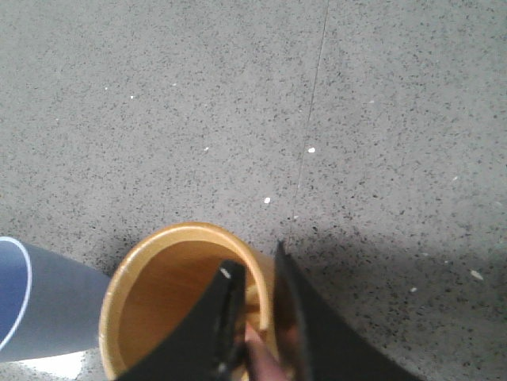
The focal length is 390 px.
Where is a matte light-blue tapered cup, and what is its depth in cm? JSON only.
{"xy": [51, 294], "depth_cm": 25.0}
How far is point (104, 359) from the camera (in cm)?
17.0
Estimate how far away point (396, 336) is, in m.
0.25
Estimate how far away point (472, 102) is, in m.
0.29
